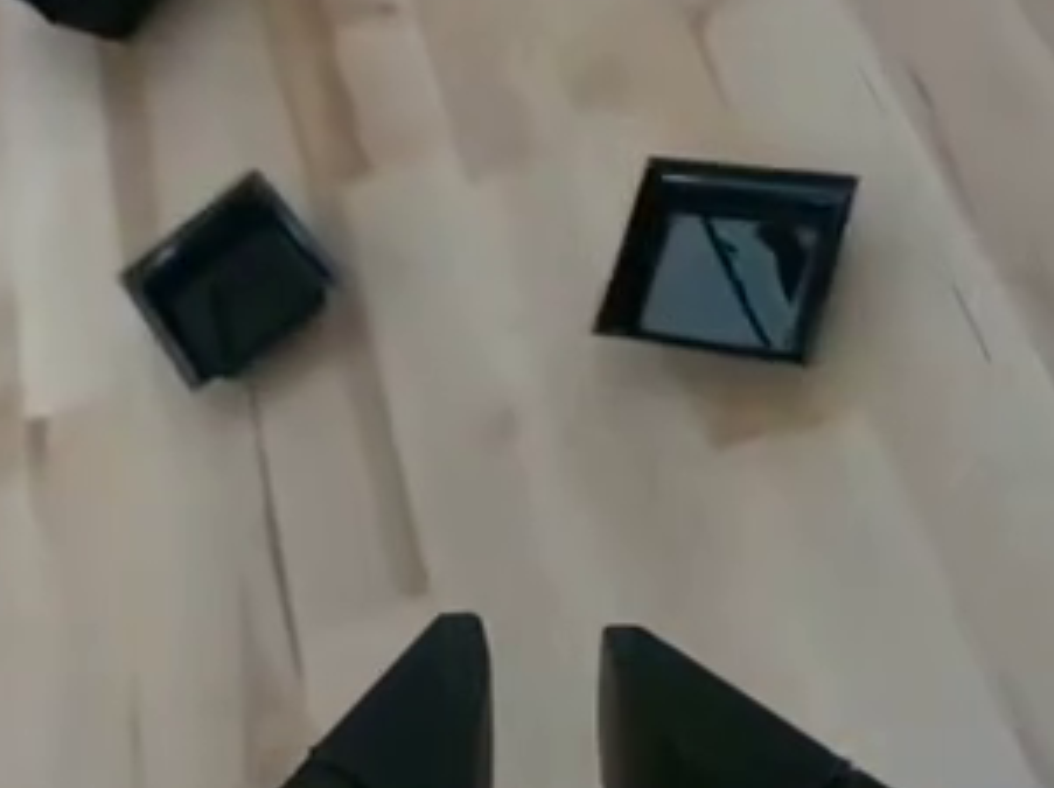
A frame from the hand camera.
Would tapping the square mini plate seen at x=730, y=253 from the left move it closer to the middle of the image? No.
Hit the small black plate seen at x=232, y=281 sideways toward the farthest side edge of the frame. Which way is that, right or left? Right.
